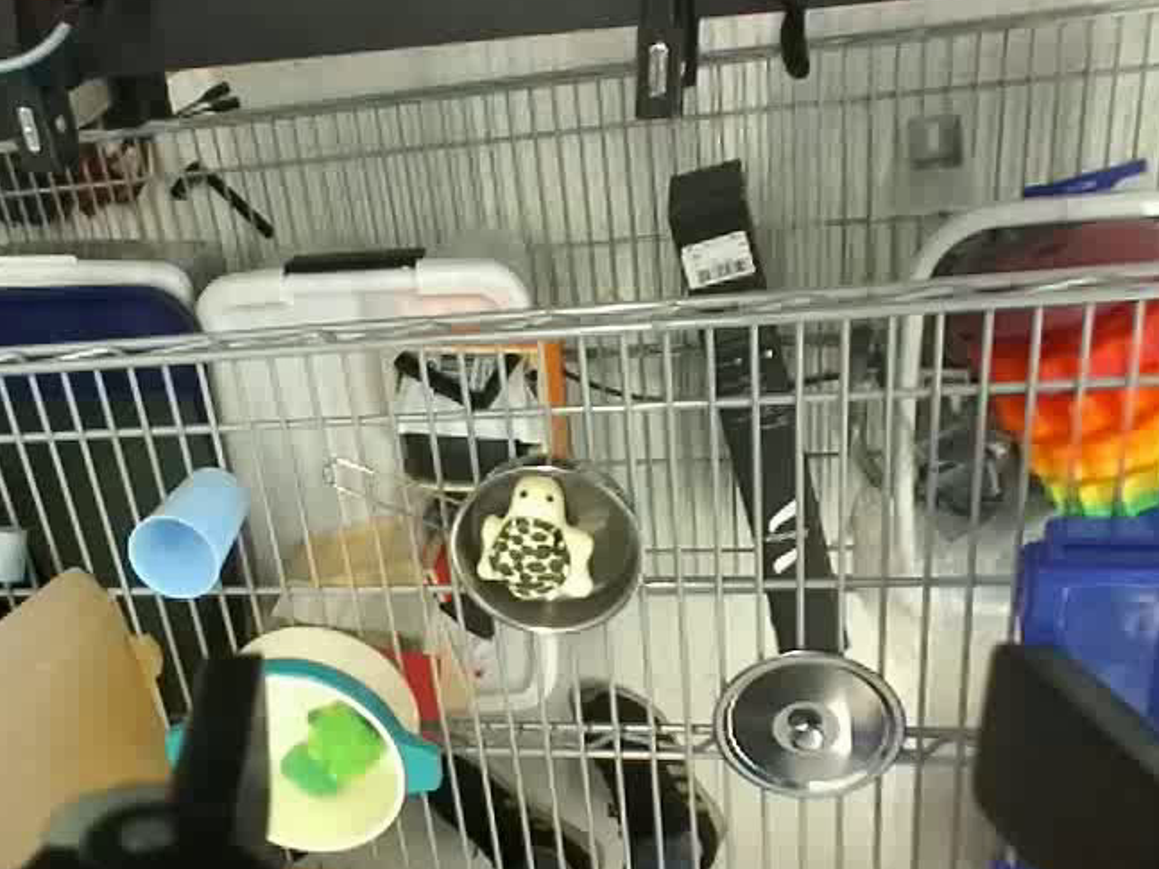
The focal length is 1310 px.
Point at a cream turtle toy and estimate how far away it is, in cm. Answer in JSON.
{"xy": [532, 549], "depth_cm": 66.3}
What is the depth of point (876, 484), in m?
1.142
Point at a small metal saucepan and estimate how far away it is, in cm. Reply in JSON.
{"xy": [613, 533], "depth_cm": 65.3}
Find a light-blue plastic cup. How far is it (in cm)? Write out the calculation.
Pixel: (188, 538)
Edges: (149, 514), (232, 550)
Size in the image = sqrt((232 - 149)^2 + (550 - 514)^2) = 90 px
Real size ≈ 4.6 cm
Distance from the camera = focal length * real size / size in the image = 1310 * 4.6 / 90 = 67.0 cm
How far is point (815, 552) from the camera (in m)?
1.137
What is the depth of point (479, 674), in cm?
118.5
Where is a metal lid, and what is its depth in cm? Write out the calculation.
Pixel: (771, 730)
Edges: (715, 723), (905, 723)
Size in the image = 905 - 715 = 190 px
Real size ≈ 9.7 cm
Distance from the camera = focal length * real size / size in the image = 1310 * 9.7 / 190 = 66.9 cm
